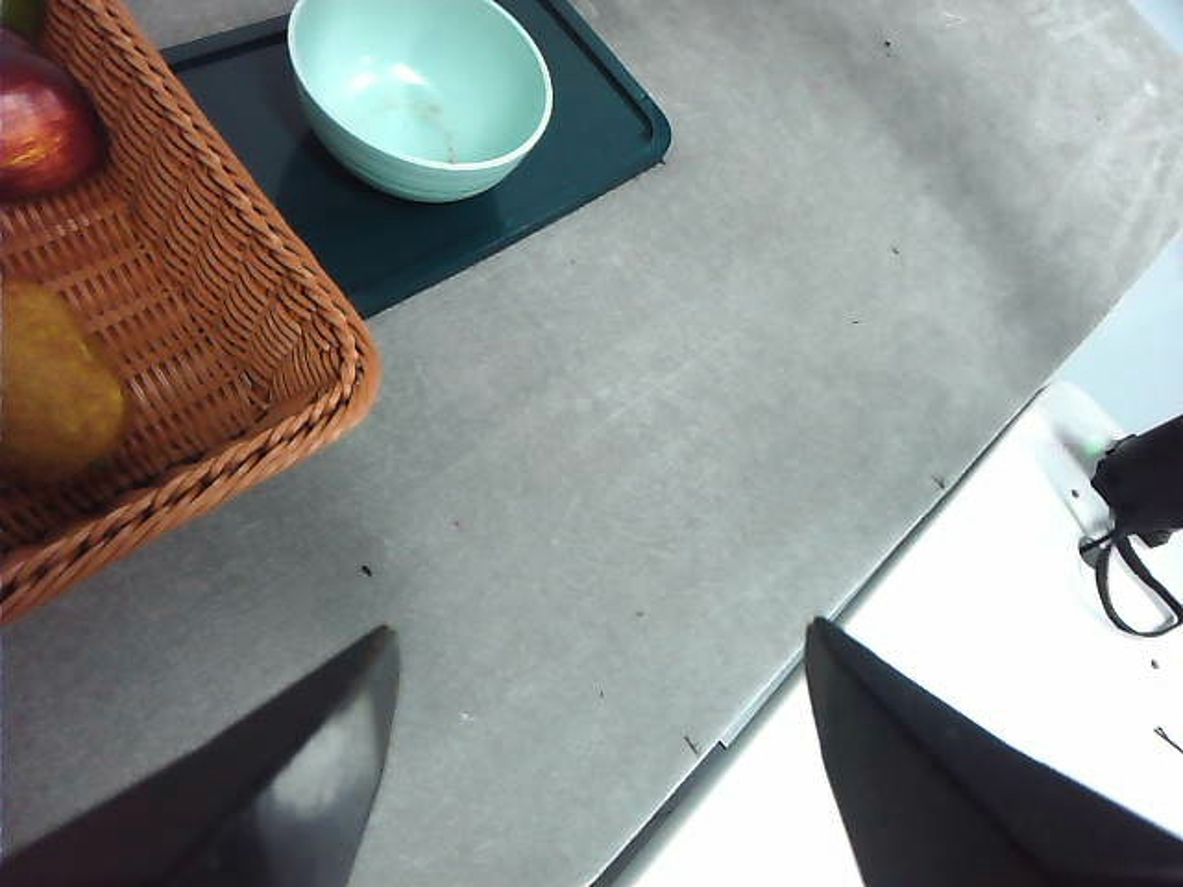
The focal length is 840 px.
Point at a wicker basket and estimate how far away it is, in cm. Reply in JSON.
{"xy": [244, 359], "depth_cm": 34.8}
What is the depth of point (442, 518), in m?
0.367
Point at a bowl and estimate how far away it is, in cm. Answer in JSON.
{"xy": [426, 93], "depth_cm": 44.9}
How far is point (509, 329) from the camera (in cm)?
41.8
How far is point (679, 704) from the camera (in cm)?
37.4
